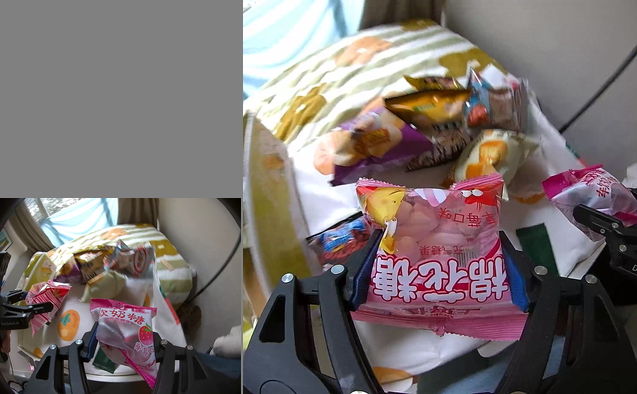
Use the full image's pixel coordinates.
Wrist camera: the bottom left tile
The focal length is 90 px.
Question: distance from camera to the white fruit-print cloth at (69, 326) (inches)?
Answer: 9.1 inches.

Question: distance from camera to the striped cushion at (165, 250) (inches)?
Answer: 20.2 inches.

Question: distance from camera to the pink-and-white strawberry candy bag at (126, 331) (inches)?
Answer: 3.2 inches.

